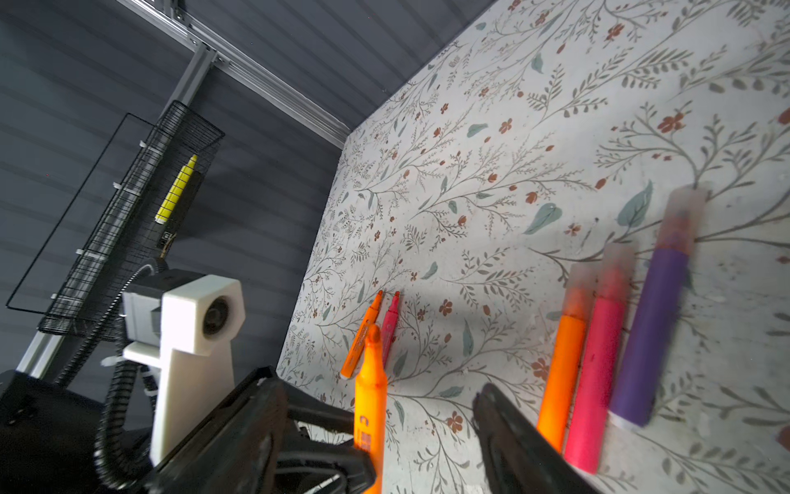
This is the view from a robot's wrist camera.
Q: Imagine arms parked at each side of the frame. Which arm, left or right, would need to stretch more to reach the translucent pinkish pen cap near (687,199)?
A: left
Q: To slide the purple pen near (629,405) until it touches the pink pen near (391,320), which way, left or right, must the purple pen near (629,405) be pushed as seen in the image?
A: left
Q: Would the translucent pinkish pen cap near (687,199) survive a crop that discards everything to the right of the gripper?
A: no
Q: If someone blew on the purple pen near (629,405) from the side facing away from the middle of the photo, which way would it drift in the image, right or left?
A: left
